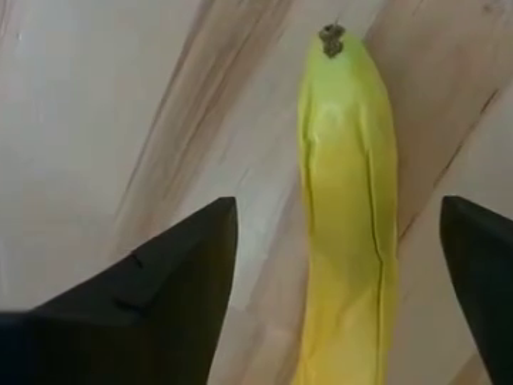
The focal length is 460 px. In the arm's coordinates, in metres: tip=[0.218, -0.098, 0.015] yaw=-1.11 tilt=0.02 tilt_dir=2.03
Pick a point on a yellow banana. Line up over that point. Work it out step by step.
Yellow banana: at (346, 214)
Where the gripper would land: (343, 213)
Gap right in the picture ≈ 0.001 m
Gap up in the picture ≈ 0.000 m
Picture right, in the arm's axes = (cos(yaw), sin(yaw)) = (cos(-1.11), sin(-1.11)) = (0.445, -0.896)
Picture up, in the arm's axes = (-sin(yaw), cos(yaw)) = (0.896, 0.445)
Move = gap right · picture right + gap up · picture up = 0.001 · (0.445, -0.896) + 0.000 · (0.896, 0.445) = (0.000, -0.001) m
Goal = tip + move = (0.218, -0.098) + (0.000, -0.001) = (0.218, -0.099) m
Length of the move = √(0.000² + (-0.001)²) = 0.001 m
Lined up before moving (within 0.02 m)? 0.001 < 0.02, so yes
